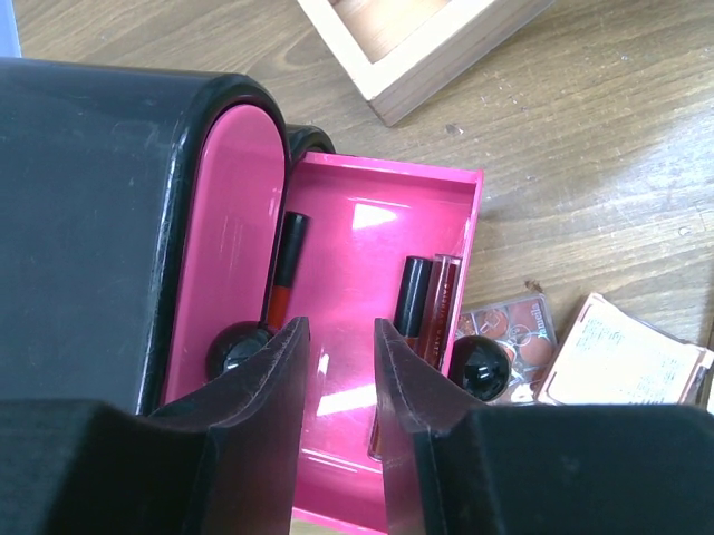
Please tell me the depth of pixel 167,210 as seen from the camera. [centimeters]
12.7 centimeters
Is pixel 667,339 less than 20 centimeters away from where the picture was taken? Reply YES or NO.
NO
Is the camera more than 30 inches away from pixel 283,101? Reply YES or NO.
NO
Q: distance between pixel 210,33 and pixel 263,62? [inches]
2.2 inches
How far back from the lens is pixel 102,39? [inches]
14.7 inches
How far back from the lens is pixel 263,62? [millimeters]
324 millimeters
